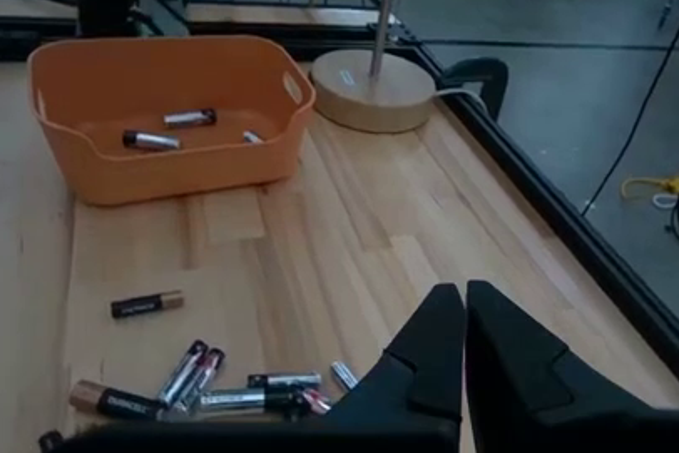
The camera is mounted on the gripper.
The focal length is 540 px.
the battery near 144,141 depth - 47.4 centimeters
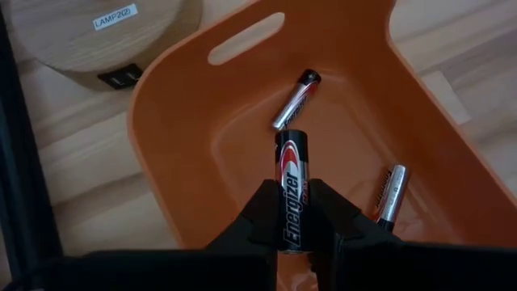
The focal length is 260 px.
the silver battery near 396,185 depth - 16.2 centimeters
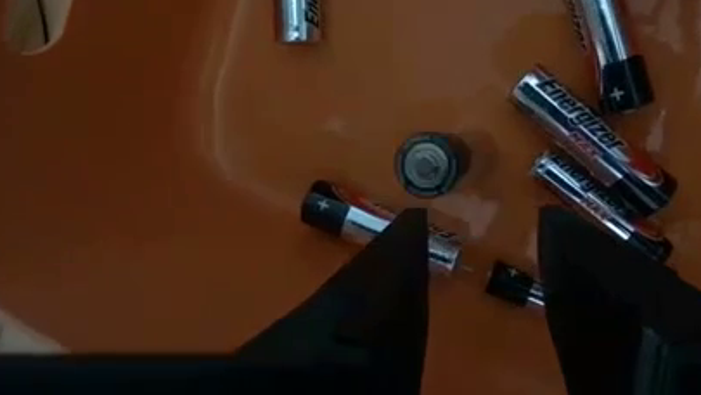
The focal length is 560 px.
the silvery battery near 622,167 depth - 14.4 centimeters
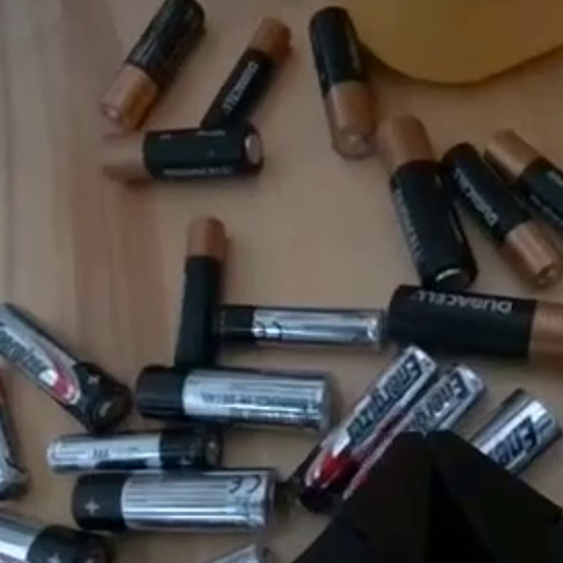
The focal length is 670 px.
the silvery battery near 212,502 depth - 14.5 centimeters
